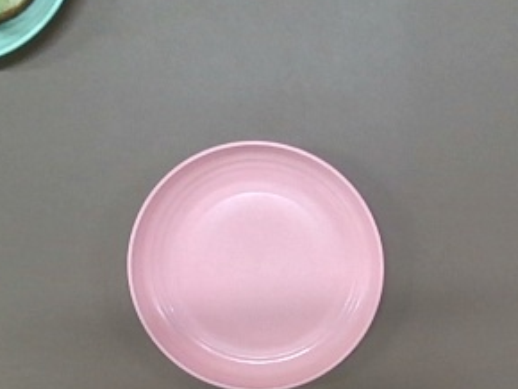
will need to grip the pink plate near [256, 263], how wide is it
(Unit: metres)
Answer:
around 0.197 metres
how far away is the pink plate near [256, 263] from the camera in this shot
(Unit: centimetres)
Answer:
around 55.5 centimetres
